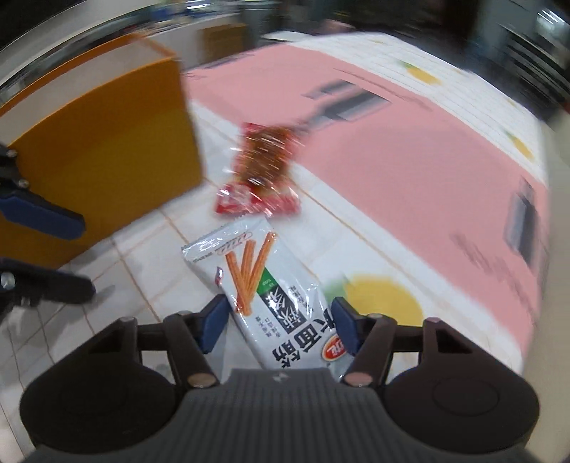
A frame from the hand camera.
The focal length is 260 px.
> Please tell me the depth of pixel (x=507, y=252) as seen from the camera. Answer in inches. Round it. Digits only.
7
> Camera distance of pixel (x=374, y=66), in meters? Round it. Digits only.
0.39
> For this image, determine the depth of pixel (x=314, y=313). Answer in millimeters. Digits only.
129
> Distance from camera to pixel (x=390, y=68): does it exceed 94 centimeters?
No.
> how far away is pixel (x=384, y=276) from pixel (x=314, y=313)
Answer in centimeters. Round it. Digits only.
7
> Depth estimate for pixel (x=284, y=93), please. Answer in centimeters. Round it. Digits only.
30
